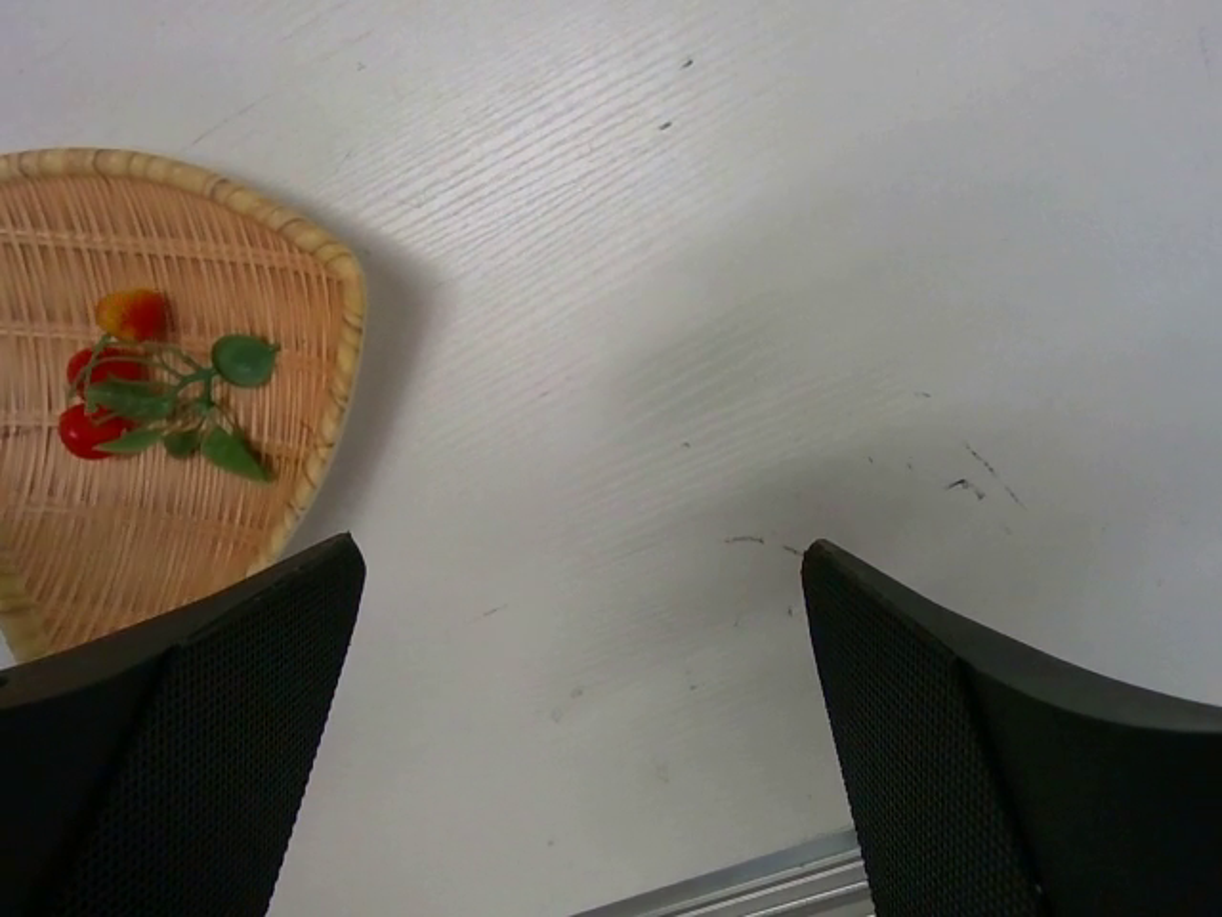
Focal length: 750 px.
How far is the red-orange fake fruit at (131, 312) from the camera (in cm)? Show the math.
Physical size ≈ 1.9 cm
Edge pixels: (131, 291), (131, 339)
Apparent size = 339 - 291 = 48 px
Distance from the camera = focal length · physical size / apparent size = 750 · 1.9 / 48 = 29.7 cm
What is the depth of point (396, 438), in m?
0.314
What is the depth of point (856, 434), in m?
0.287
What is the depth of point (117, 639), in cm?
9.0
